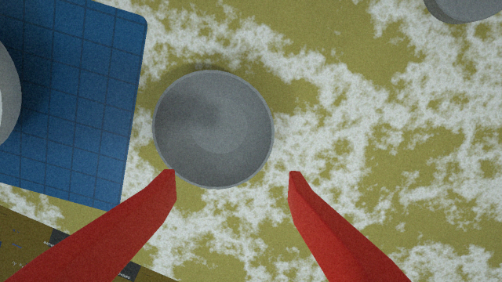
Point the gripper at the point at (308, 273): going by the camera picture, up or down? down
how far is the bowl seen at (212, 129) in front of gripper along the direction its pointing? 16.3 cm
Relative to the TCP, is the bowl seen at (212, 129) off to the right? no
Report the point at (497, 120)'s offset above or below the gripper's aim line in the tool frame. up 0.9 cm
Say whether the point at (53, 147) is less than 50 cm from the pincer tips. yes
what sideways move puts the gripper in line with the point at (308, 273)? right 9.7 cm
